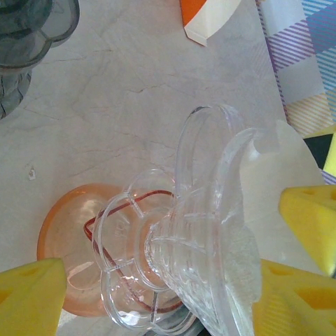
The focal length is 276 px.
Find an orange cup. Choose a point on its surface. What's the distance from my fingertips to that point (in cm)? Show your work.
Where the fingertips would meet: at (152, 272), depth: about 9.3 cm
Orange cup: at (66, 238), depth: about 21.9 cm
Forward = object depth - fingertip depth = 21.9 - 9.3 = 12.6 cm
Right of the fingertips: about -6.7 cm
Down from the fingertips: about 2.0 cm
Total distance = sqrt(forward^2 + right^2 + down^2) = sqrt(12.6^2 + (-6.7)^2 + 2.0^2) = 14.4 cm
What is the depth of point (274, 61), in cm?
68.6
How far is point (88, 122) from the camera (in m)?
0.258
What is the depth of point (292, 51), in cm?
65.4
